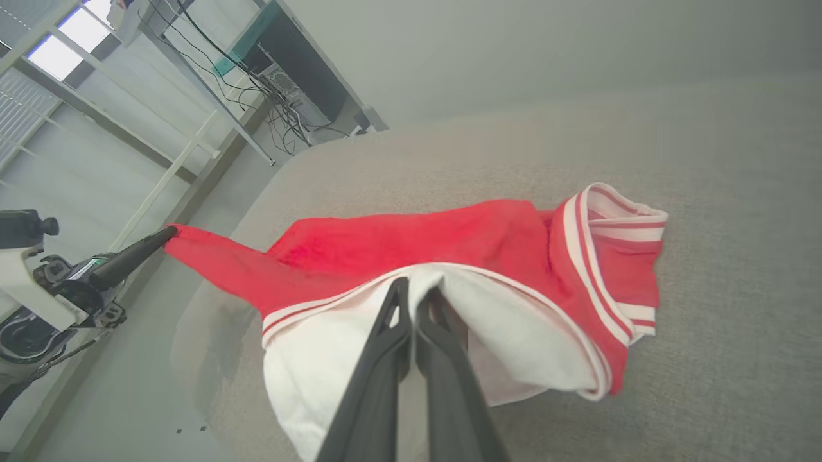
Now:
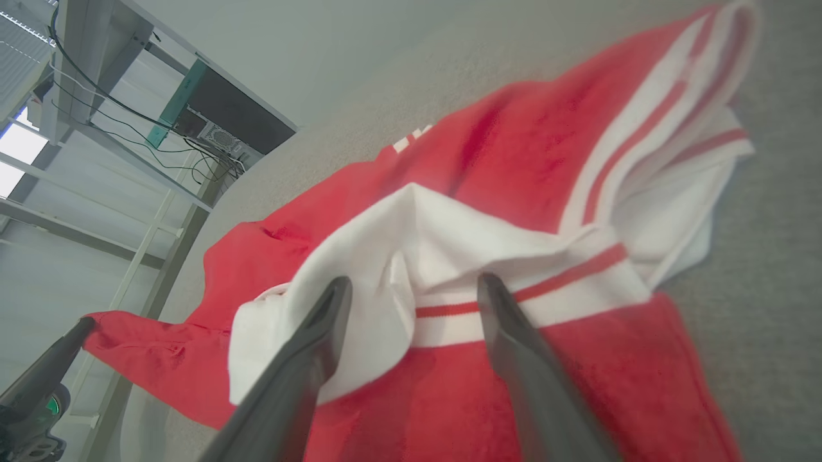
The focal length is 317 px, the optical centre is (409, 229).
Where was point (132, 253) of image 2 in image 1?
[169, 162]
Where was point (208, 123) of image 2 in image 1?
[273, 64]
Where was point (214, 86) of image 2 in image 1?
[285, 30]
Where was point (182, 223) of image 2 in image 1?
[220, 145]
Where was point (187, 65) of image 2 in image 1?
[266, 1]
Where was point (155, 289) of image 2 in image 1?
[184, 200]
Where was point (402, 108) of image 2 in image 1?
[476, 170]
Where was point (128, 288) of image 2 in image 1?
[158, 192]
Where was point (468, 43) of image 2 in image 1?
[542, 138]
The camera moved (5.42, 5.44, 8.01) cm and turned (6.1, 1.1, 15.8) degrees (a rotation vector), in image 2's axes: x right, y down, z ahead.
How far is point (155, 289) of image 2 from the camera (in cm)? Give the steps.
Same point in image 1: (184, 200)
Lens distortion: small
With the camera's turn undone = (184, 200) rotated by (-6.1, -1.1, -15.8) degrees = (179, 298)
Shift in x = 179 − 155 = 24 px
Pixels from centre = 179 − 409 = -230 px
Depth = (focal length × move right − pixels from centre × move ahead) / shift = (317 × 5.42 − (-230) × 8.01) / 24 = (1718.14 − (-1842.3)) / 24 = 3560.44 / 24 = 148.4 cm
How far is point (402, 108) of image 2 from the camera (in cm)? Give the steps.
Same point in image 1: (476, 170)
Lens distortion: small
With the camera's turn undone = (476, 170) rotated by (-6.1, -1.1, -15.8) degrees = (455, 189)
Shift in y = 189 − 108 = 81 px
Pixels from centre = 189 − 229 = -40 px
Depth = (focal length × move down − pixels from centre × move ahead) / shift = (317 × 5.44 − (-40) × 8.01) / 81 = (1724.48 − (-320.4)) / 81 = 2044.88 / 81 = 25.2 cm
